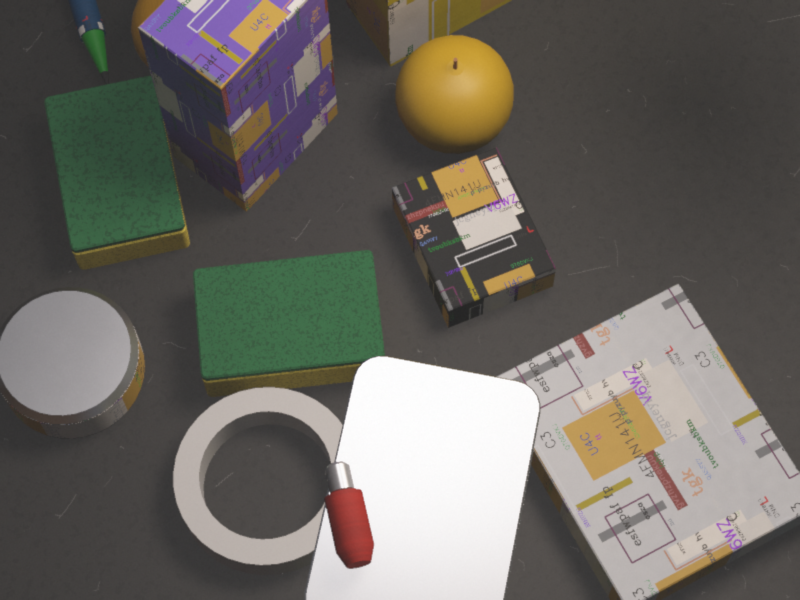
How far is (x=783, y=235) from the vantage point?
116.6 cm

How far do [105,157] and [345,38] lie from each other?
177 millimetres

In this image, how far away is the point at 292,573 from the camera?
3.578ft

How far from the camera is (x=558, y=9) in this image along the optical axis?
4.027ft

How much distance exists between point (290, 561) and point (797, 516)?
11.22 inches

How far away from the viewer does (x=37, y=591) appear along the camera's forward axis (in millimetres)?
1089

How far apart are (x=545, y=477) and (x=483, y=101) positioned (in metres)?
0.227

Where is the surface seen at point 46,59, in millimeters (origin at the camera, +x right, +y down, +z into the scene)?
(-225, -153, 1218)

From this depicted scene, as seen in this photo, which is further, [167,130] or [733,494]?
[167,130]

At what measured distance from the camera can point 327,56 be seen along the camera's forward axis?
1.127 meters

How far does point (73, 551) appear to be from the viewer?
109.7cm

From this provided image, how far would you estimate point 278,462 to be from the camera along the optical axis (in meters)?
1.116

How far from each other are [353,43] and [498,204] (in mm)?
158

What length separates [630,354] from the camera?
3.628 ft

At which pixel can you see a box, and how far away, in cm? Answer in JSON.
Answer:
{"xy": [241, 86], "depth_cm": 105.0}

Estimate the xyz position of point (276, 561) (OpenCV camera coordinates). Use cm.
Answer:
(-6.9, 14.6, 106.9)

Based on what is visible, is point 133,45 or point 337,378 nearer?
point 337,378
